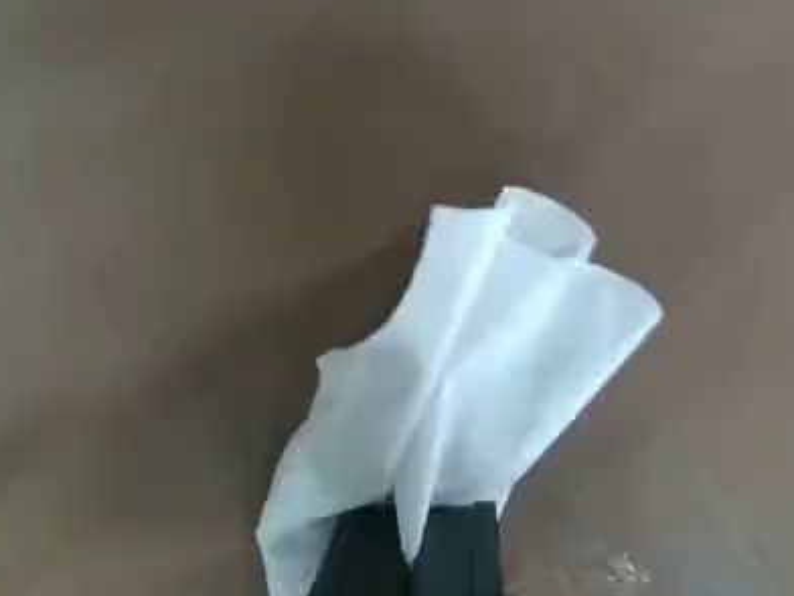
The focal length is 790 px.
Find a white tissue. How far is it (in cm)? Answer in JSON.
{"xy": [509, 329], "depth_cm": 14.8}
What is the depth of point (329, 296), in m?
0.15
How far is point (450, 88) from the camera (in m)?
0.13
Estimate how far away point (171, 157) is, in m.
0.13
